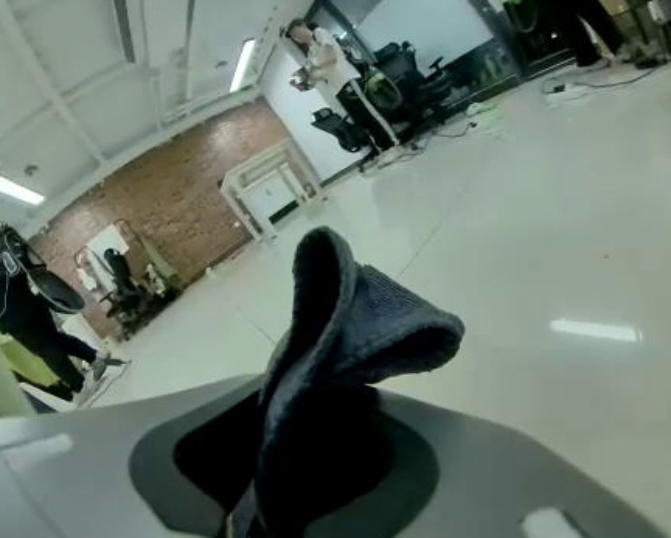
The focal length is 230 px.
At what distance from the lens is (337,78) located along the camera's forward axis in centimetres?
157.3

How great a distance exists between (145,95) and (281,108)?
103.51 inches

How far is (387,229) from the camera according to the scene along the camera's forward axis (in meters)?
0.695

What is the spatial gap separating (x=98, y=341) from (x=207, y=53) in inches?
181.37

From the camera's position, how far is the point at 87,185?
2372 mm

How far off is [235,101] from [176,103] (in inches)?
49.61

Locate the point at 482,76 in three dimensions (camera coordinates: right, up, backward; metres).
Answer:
(1.816, 2.183, -2.119)

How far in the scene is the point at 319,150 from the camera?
14.187 ft

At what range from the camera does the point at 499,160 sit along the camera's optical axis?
62.3 cm

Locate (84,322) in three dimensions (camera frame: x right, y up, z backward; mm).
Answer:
(-3557, -833, -2197)

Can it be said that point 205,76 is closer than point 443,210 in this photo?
No

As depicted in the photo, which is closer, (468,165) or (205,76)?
(468,165)

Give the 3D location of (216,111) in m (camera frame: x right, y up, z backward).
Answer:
(-2.177, 3.058, -3.592)

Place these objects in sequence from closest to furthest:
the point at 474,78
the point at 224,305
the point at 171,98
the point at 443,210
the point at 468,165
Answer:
the point at 443,210
the point at 468,165
the point at 224,305
the point at 474,78
the point at 171,98

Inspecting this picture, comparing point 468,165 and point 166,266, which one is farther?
point 166,266

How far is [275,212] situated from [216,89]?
2632mm

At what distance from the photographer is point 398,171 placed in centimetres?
140.4

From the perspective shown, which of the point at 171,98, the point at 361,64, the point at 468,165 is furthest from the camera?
the point at 171,98

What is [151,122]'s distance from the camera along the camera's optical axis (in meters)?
2.736

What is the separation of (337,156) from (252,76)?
2.443m

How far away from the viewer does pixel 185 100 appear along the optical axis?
2.938 metres

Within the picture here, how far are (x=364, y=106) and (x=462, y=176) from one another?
1.451m

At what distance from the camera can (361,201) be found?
4.184 ft
